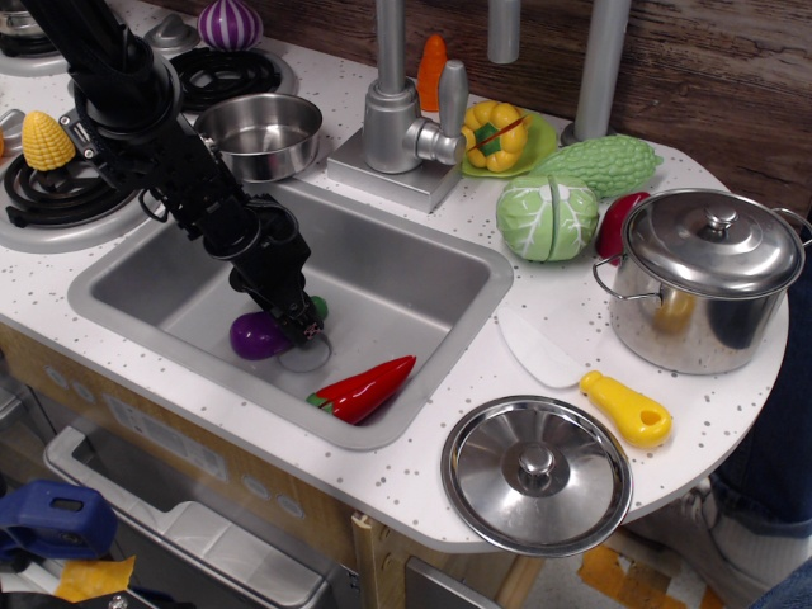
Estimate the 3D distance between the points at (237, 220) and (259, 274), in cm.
4.6
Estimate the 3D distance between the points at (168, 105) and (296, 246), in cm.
16.6
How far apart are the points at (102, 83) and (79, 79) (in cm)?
1.0
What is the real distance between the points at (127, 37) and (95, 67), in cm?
2.0
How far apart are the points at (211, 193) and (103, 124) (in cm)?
10.9
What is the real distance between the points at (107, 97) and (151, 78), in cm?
2.2
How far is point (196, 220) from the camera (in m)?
0.461
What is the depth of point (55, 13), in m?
0.293
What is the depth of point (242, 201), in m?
0.484
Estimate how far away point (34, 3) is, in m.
0.287
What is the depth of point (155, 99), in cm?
35.9
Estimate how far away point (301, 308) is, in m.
0.499
